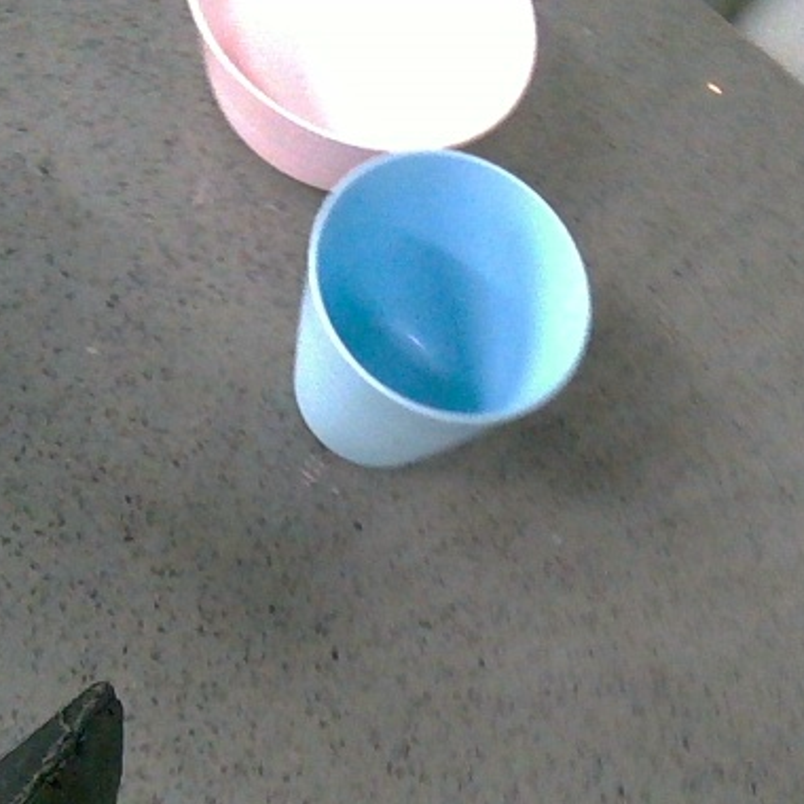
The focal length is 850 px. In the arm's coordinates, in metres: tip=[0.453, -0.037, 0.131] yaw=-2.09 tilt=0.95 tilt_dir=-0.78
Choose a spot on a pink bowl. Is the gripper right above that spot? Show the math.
Pink bowl: at (329, 81)
Where the gripper would land: (220, 788)
Gap right in the picture ~ 0.011 m
Gap up in the picture ~ 0.253 m
Picture right, in the arm's axes = (cos(yaw), sin(yaw)) = (cos(-2.09), sin(-2.09)) = (-0.496, -0.868)
Picture up, in the arm's axes = (-sin(yaw), cos(yaw)) = (0.868, -0.496)
Move = gap right * picture right + gap up * picture up = 0.011 * (-0.496, -0.868) + 0.253 * (0.868, -0.496) = (0.214, -0.135) m
Target = tip + move = (0.453, -0.037) + (0.214, -0.135) = (0.667, -0.172) m
Distance to move = sqrt(0.214**2 + (-0.135)**2) = 0.253 m
Lined up (within 0.02 m)? 0.253 >= 0.02, so no
